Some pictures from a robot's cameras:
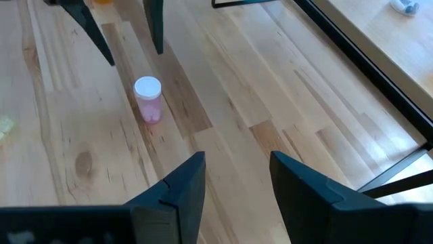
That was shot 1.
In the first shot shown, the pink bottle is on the left.
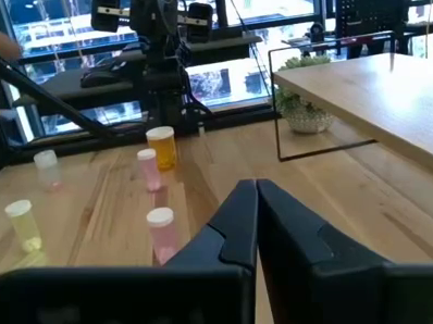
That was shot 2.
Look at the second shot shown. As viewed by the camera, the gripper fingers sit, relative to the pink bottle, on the right.
